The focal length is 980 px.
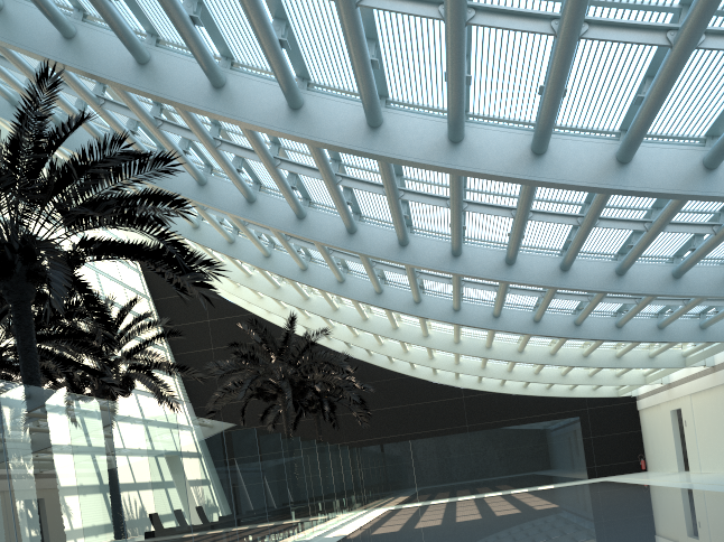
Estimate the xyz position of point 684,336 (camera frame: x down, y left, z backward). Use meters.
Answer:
(1.52, -7.52, -22.95)

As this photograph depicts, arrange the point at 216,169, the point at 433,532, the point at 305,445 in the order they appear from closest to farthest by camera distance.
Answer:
1. the point at 216,169
2. the point at 433,532
3. the point at 305,445

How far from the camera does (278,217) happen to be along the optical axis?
18.1m

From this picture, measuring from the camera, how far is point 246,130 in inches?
534

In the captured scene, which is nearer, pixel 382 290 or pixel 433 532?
pixel 433 532

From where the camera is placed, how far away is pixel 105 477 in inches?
432

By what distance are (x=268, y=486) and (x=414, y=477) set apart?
67.8ft

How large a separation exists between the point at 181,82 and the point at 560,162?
178 inches

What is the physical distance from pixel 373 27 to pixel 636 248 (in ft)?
22.8

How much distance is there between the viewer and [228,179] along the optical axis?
19.1 m

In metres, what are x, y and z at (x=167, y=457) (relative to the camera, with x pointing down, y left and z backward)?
(2.58, 2.73, -13.49)

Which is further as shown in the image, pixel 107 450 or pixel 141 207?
pixel 141 207

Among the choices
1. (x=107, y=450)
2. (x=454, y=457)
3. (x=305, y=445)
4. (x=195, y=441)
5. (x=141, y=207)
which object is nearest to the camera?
(x=107, y=450)

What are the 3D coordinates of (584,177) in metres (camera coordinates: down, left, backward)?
(-1.02, -2.52, -11.51)

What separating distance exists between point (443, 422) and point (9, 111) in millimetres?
26399

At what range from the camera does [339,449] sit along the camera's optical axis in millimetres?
33527

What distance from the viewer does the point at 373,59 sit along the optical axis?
10.4 meters

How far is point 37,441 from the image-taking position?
370 inches

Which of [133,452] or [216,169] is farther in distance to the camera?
[216,169]

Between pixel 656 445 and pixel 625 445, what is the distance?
2575mm

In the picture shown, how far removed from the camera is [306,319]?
1431 inches

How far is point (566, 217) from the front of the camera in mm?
14645

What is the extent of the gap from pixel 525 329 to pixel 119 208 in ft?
41.2
